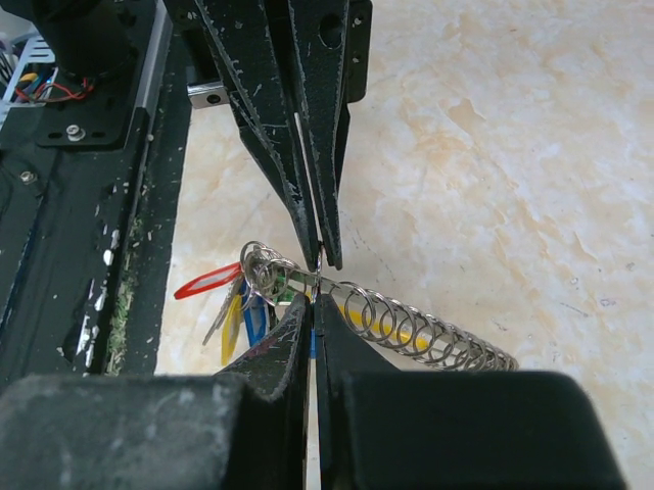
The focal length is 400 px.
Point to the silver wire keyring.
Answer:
[263,270]

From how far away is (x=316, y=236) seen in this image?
0.147 m

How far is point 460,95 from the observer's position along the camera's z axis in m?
0.365

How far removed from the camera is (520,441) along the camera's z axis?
3.1cm

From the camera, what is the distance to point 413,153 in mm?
335

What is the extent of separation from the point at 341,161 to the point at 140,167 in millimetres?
236

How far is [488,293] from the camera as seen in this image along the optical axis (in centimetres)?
28.1

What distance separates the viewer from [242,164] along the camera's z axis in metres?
0.328

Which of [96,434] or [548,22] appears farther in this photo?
[548,22]

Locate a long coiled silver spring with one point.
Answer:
(429, 340)

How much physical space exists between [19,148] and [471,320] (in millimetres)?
377

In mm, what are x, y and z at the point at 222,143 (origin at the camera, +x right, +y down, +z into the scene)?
(-88, -89, 338)

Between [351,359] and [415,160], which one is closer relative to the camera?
[351,359]

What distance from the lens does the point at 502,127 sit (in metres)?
0.349

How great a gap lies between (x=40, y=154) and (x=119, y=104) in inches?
2.93

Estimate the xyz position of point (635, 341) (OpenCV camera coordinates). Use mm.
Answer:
(208, 63, 267)

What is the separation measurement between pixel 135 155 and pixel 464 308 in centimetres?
28.7

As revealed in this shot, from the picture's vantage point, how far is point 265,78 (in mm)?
123

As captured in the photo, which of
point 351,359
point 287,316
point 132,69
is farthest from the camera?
point 132,69
